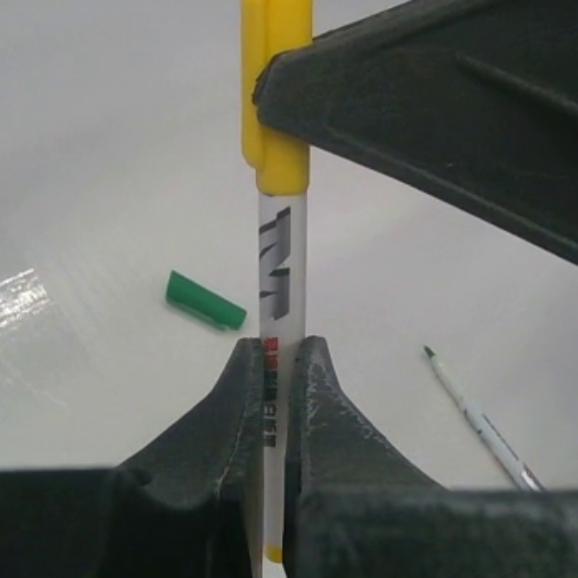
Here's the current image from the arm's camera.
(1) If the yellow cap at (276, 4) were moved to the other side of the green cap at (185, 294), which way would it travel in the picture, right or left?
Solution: left
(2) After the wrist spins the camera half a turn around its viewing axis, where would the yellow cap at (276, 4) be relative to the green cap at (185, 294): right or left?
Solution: left
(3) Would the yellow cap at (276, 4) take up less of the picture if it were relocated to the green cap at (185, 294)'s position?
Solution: yes
